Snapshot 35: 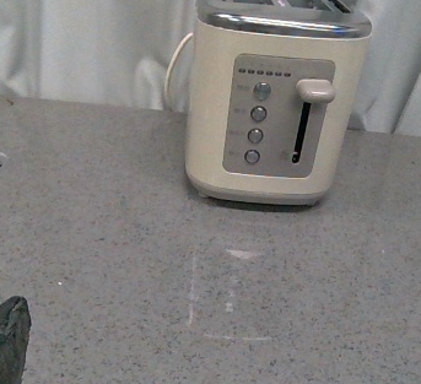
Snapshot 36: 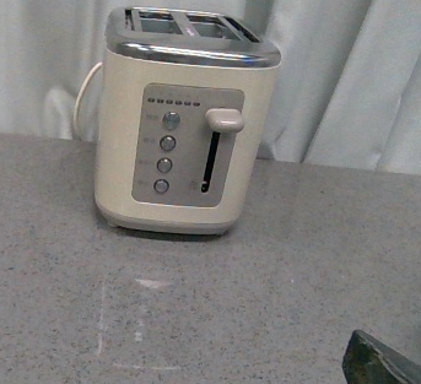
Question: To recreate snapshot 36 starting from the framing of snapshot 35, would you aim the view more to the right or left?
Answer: right

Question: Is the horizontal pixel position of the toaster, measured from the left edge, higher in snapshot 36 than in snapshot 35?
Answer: no

